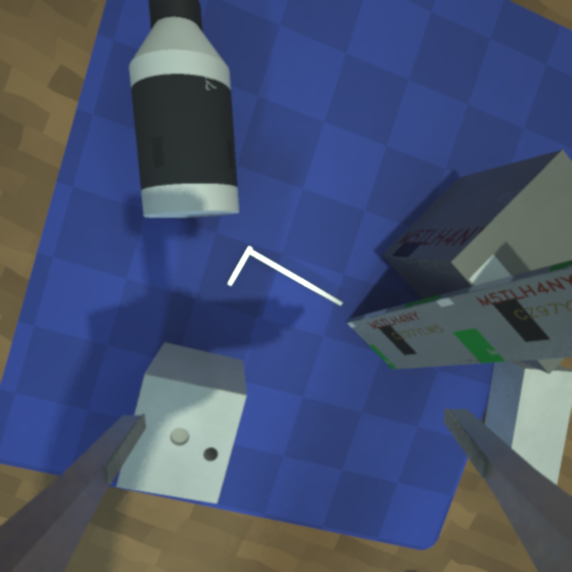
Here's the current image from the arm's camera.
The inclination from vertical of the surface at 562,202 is 90°.
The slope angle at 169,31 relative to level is 35°.
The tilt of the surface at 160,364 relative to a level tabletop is 90°.
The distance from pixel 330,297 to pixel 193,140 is 0.144 m.
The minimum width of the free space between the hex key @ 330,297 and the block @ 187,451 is 0.052 m.
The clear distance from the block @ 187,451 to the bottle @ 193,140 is 0.088 m.
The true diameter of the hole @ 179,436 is 0.011 m.
